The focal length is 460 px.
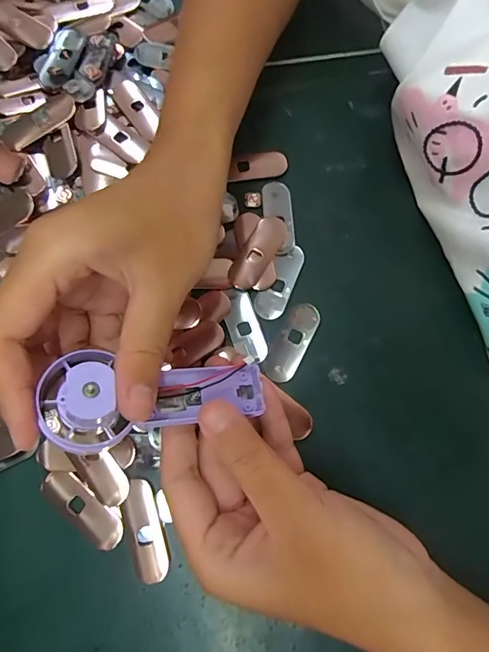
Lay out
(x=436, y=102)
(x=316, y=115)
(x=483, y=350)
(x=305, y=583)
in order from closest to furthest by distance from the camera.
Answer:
(x=305, y=583)
(x=436, y=102)
(x=483, y=350)
(x=316, y=115)

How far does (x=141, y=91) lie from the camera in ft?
0.949

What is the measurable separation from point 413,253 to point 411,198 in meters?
0.037

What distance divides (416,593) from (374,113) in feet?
0.932

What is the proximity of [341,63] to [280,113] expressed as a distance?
0.210 ft

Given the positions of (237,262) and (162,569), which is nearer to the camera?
(162,569)

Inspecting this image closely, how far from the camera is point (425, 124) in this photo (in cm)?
24.5

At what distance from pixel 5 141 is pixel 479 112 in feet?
0.885

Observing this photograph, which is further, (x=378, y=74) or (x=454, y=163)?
(x=378, y=74)

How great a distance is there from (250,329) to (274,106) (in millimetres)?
158

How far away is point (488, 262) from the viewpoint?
24.1 cm

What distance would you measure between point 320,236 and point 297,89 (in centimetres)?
11.5

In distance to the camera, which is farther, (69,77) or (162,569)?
(69,77)

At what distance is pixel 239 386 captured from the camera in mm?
213

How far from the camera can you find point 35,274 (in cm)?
16.2

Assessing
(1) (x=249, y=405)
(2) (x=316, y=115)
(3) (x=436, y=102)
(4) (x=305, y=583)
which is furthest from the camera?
(2) (x=316, y=115)

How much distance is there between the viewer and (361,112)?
31.3 cm

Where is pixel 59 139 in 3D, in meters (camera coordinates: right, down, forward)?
(-0.116, -0.117, 0.287)

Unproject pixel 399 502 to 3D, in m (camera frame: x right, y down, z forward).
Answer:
(0.086, 0.097, 0.253)

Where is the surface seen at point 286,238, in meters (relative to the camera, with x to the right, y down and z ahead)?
(0.026, -0.054, 0.283)

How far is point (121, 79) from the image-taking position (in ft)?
0.992

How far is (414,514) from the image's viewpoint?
9.94 inches

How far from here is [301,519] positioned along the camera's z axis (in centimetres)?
16.8
